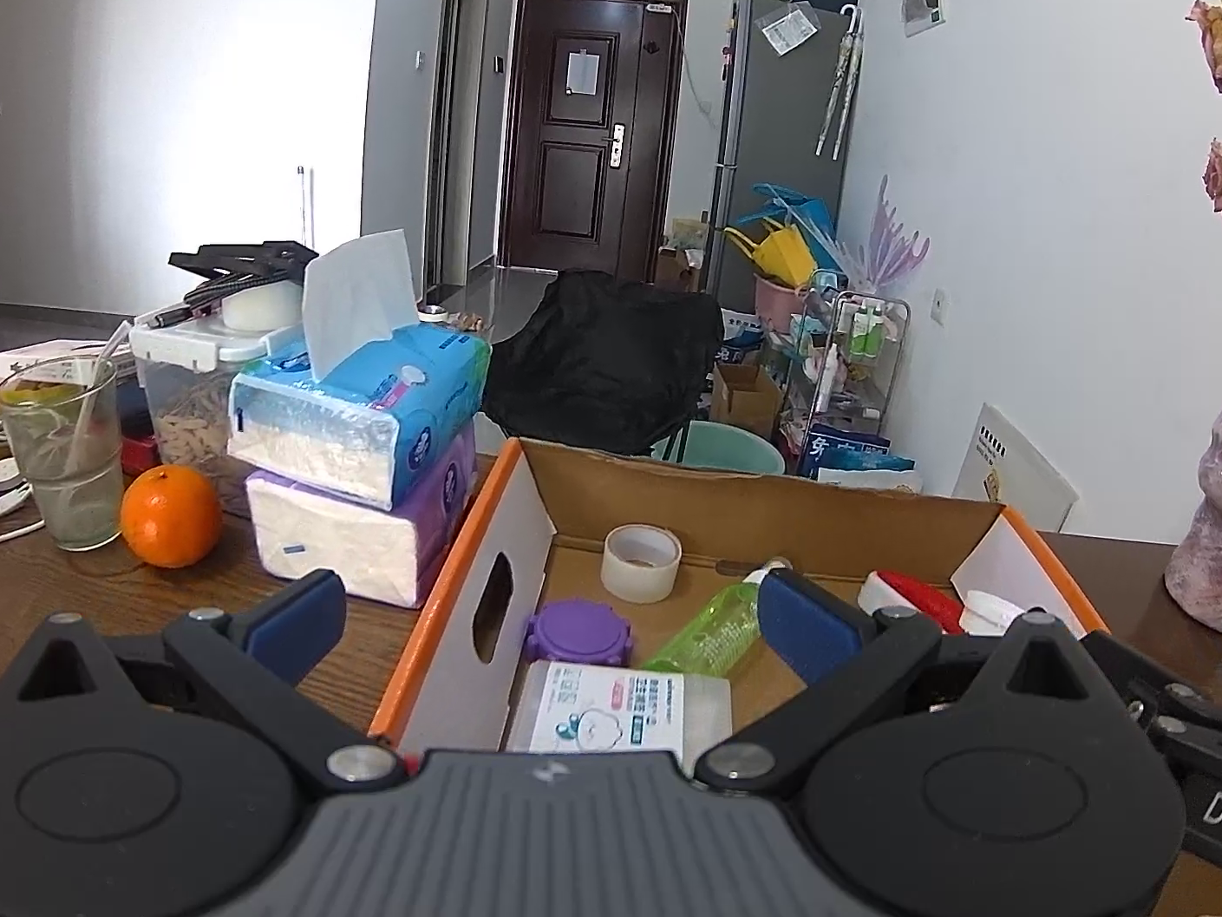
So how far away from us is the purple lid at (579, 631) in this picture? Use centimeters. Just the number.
30.6
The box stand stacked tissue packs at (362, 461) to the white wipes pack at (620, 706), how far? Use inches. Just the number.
6.4
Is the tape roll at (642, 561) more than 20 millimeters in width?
yes
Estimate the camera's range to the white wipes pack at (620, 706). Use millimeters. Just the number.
231
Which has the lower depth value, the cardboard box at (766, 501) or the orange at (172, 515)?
orange
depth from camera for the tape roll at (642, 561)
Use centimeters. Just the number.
38.3
